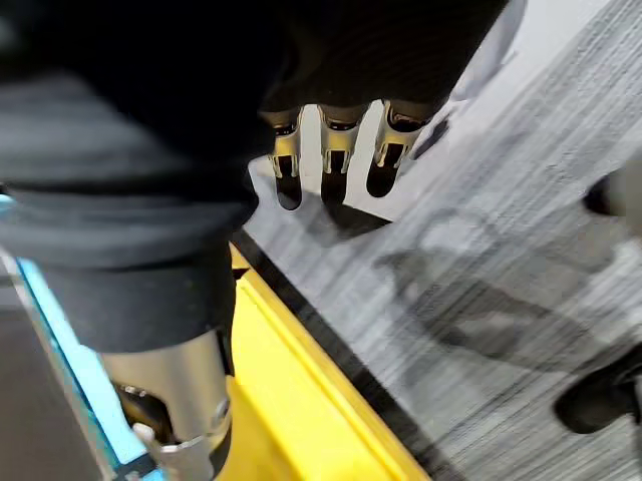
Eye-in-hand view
Measured point to point, the surface at <383, 246> and the surface at <135, 279> are 55 cm apart.
The camera depth at the surface at <528, 92> is 46 cm.
The camera sees the surface at <135, 279> at a depth of 5 cm.
Measured from the camera, the surface at <383, 246> is 58 cm away.
